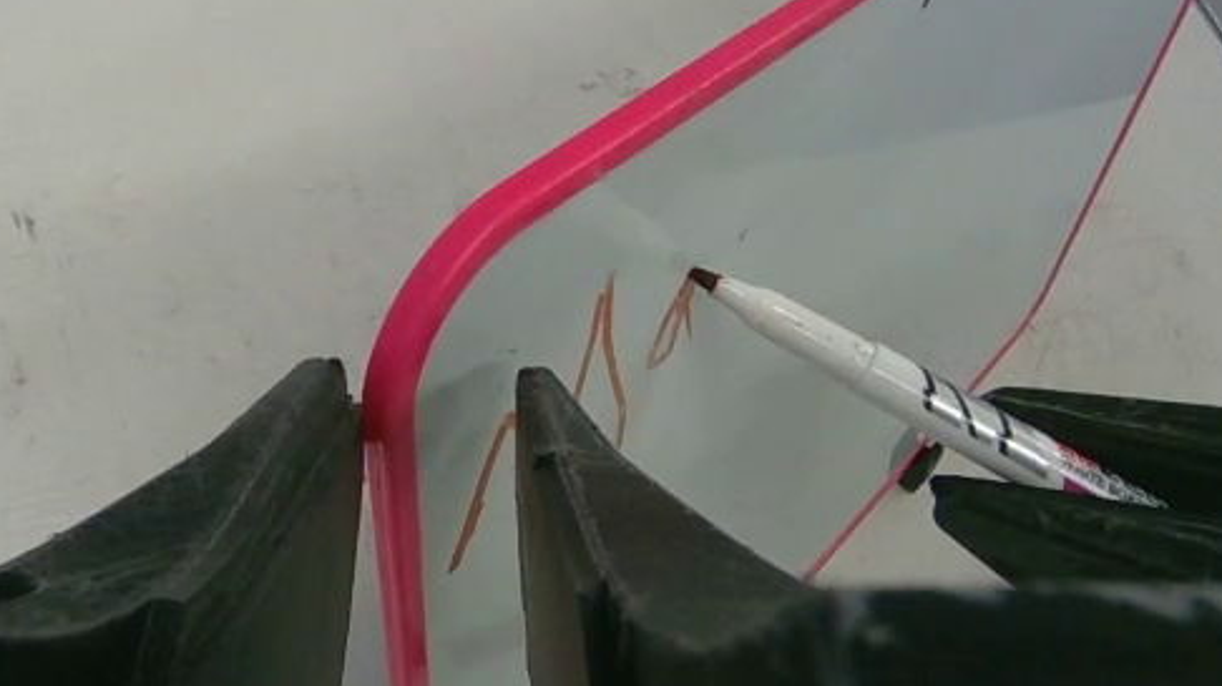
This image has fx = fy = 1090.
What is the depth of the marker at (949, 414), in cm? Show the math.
Real span ≈ 8.0 cm
Edge pixels: (693, 272), (1097, 497)
Span in the image = √((1097 - 693)² + (497 - 272)²) = 462 px
Depth = focal length × real span / span in the image = 1090 × 8.0 / 462 = 18.9 cm
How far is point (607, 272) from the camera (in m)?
0.170
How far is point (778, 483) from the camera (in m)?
0.312
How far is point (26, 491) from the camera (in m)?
0.365
